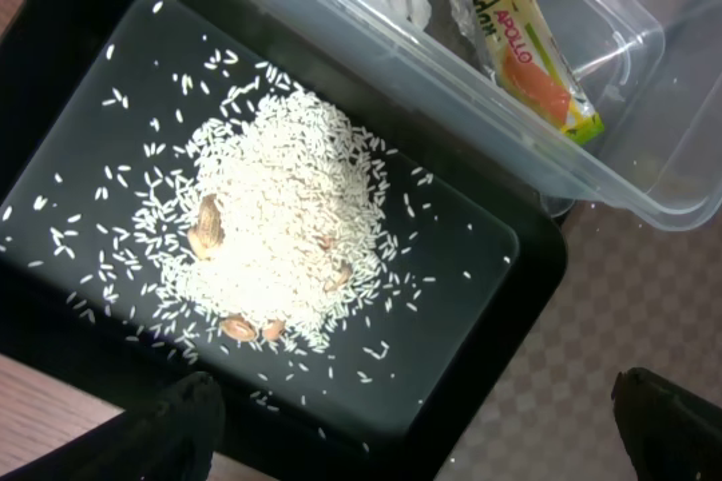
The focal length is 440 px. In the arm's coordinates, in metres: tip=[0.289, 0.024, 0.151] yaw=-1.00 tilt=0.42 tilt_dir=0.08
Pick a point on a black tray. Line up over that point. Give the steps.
Black tray: pixel (56, 38)
Going straight down, the gripper lands at: (356, 276)
Error right in the picture ~ -0.138 m
Error up in the picture ~ 0.117 m
Picture right, in the arm's axes = (cos(yaw), sin(yaw)) = (cos(-1.00), sin(-1.00)) = (0.540, -0.841)
Picture up, in the arm's axes = (-sin(yaw), cos(yaw)) = (0.841, 0.540)
Move = error right * picture right + error up * picture up = -0.138 * (0.540, -0.841) + 0.117 * (0.841, 0.540) = (0.024, 0.179) m
Target = tip + move = (0.289, 0.024) + (0.024, 0.179) = (0.313, 0.203) m
Distance to move = sqrt(0.024**2 + 0.179**2) = 0.181 m
Already lined up (within 0.02 m)? 0.181 >= 0.02, so no
